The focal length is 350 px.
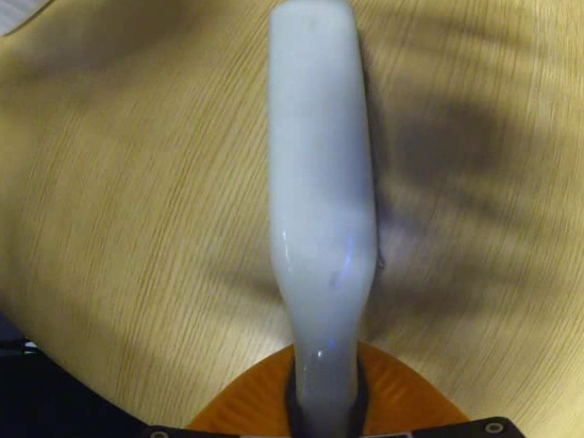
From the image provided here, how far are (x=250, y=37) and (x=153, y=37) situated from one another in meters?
0.067

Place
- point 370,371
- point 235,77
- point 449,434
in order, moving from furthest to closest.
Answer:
point 235,77 → point 370,371 → point 449,434

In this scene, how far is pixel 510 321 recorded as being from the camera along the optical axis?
5.34 inches

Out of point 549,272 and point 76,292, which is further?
point 76,292

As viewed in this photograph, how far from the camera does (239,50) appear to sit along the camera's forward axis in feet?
0.528

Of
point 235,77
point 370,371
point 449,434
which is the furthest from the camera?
point 235,77

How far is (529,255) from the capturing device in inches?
5.27

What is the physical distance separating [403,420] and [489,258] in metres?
0.093

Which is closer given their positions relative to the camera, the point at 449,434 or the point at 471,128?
the point at 449,434

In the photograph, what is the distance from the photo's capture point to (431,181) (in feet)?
0.474

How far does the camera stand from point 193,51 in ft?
0.549

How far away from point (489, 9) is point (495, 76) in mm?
51

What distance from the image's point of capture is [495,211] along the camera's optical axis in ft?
0.452

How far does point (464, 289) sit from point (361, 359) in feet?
0.207

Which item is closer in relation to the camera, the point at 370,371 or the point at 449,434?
the point at 449,434

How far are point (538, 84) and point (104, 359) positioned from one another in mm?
307

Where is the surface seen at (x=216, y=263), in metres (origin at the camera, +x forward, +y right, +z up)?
(0.163, -0.036, -0.023)

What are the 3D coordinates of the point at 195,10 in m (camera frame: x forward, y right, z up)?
(0.170, -0.059, 0.142)

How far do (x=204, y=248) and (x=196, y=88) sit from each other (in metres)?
0.092

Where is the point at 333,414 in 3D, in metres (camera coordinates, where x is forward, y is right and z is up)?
(0.094, 0.013, -0.070)

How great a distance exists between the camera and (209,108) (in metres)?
0.163

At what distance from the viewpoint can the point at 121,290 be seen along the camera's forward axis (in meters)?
0.175

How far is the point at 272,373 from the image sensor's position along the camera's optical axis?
10.9 centimetres
